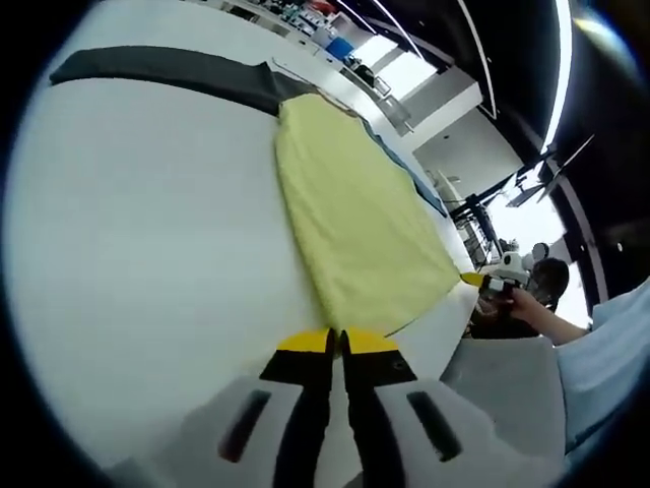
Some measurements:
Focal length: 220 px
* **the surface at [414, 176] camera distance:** 22.3 inches
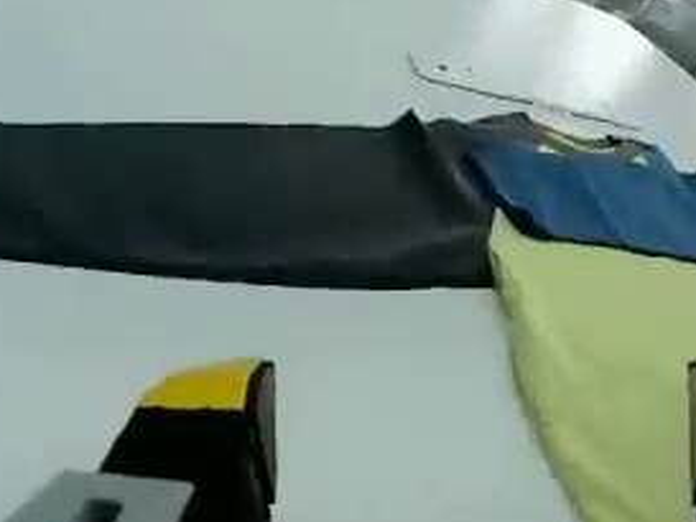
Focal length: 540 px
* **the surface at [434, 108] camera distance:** 16.7 inches
